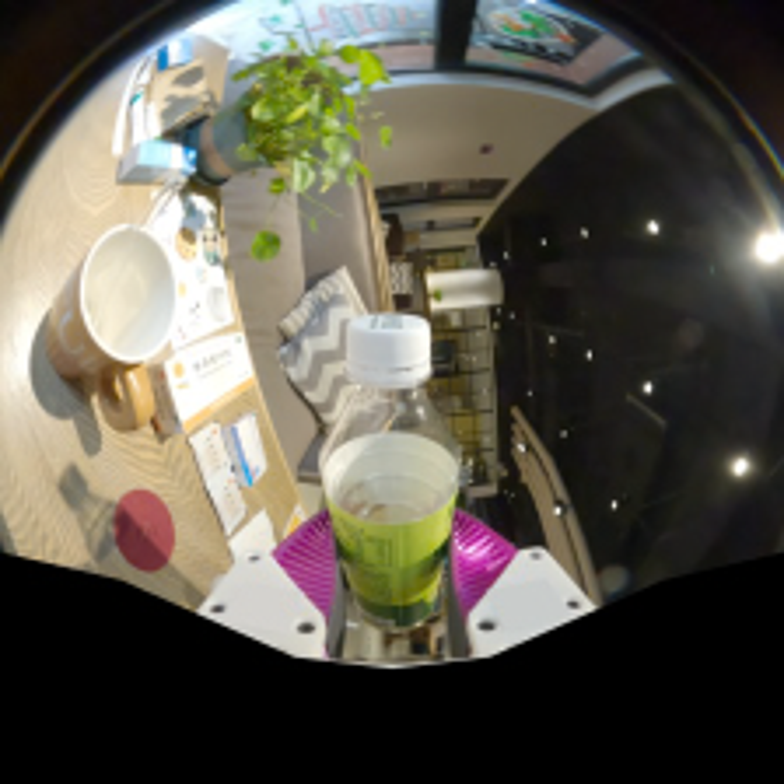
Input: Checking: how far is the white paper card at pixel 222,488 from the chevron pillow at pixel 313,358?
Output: 78.1 cm.
